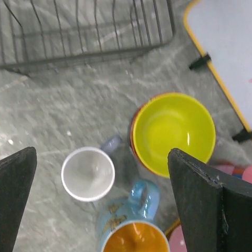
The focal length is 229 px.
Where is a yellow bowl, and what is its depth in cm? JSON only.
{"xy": [174, 131], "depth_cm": 35.2}
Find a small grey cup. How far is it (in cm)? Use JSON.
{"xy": [87, 174], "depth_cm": 34.6}
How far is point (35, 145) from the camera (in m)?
0.375
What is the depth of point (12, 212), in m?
0.113
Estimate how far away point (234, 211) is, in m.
0.070
